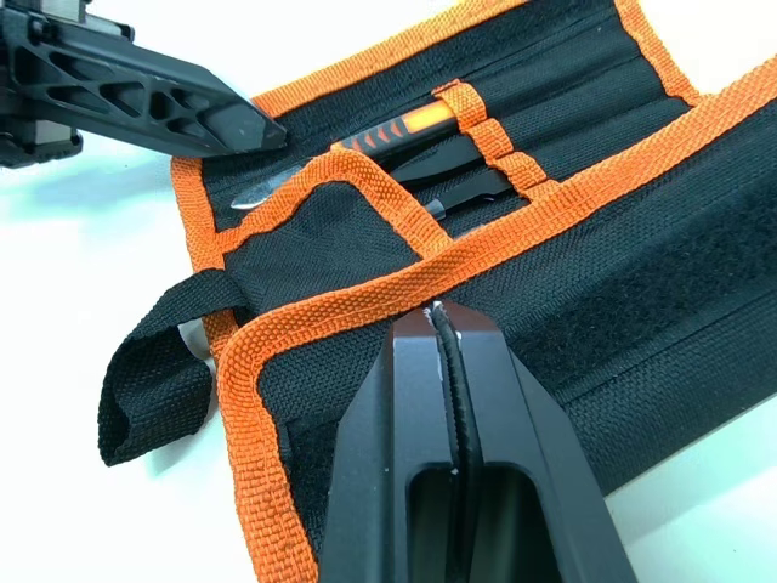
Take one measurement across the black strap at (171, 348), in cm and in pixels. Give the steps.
Real size: about 5.1 cm
Edges: (131, 458), (201, 271)
Size in pixels = sqrt((201 - 131)^2 + (458 - 271)^2) = 200 px
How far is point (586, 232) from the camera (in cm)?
11.5
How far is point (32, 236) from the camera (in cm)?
16.8
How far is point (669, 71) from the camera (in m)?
0.148
